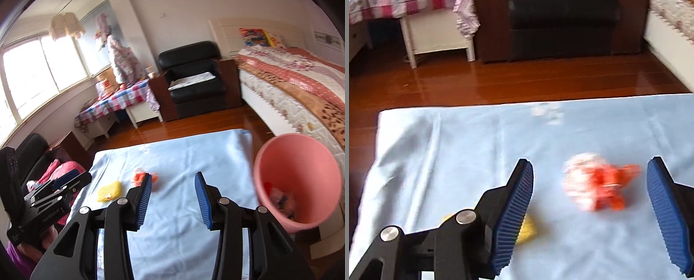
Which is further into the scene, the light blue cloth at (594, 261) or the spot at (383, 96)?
spot at (383, 96)
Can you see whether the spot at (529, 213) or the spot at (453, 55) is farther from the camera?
spot at (453, 55)
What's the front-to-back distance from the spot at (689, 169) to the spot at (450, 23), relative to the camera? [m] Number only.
1.037
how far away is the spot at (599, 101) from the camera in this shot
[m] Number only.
0.369
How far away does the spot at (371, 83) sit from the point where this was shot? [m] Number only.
1.432
